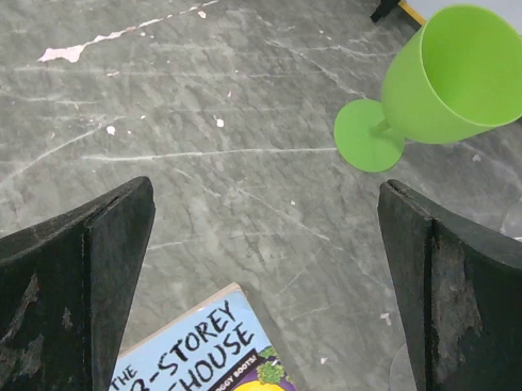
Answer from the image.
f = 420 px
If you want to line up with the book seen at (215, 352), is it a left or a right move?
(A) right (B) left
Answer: (B)
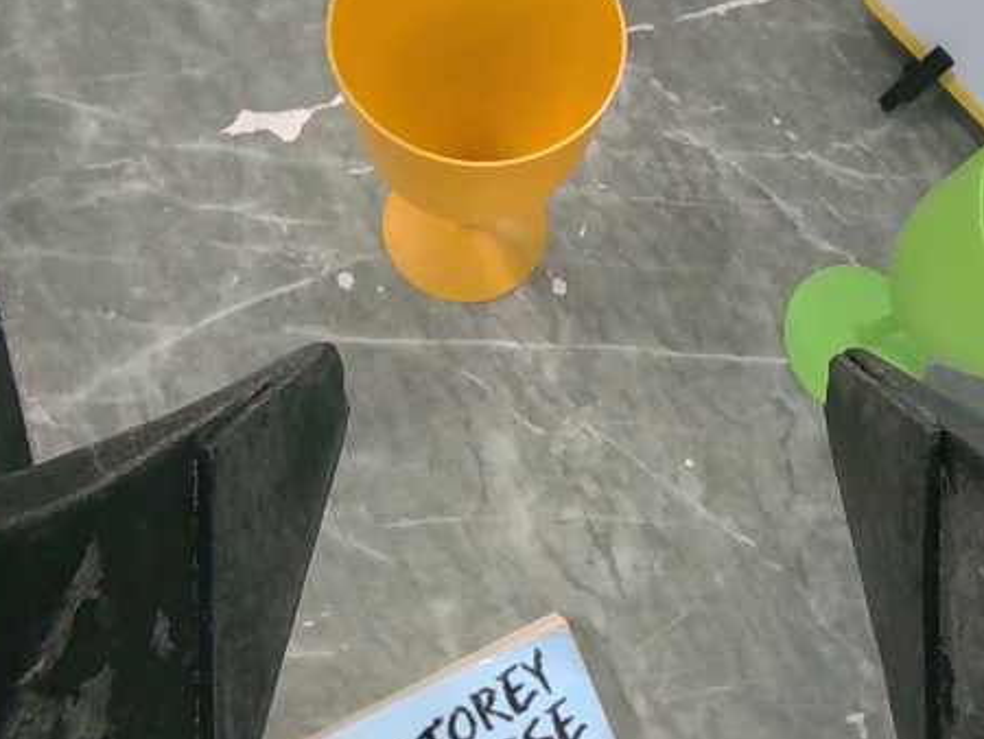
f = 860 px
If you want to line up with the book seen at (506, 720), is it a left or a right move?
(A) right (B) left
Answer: (B)
